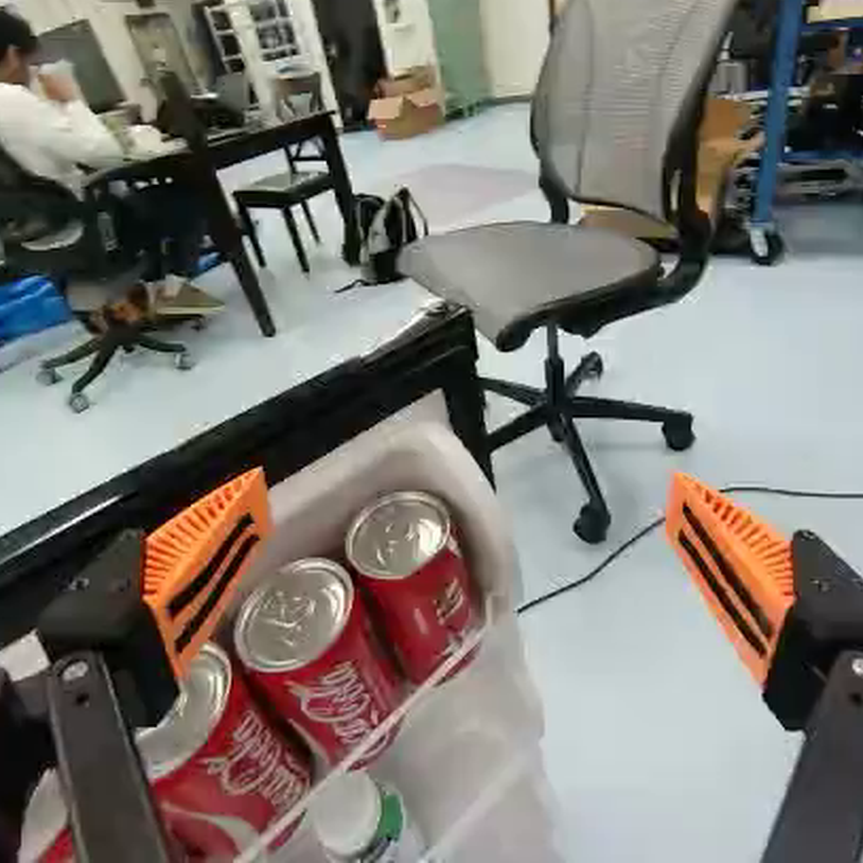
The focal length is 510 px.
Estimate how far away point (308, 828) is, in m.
0.293
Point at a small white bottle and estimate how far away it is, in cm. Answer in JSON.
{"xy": [363, 825], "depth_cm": 29.6}
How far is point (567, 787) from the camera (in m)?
0.746
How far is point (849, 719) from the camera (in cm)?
9.4
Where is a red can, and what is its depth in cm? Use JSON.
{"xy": [306, 645], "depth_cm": 21.4}
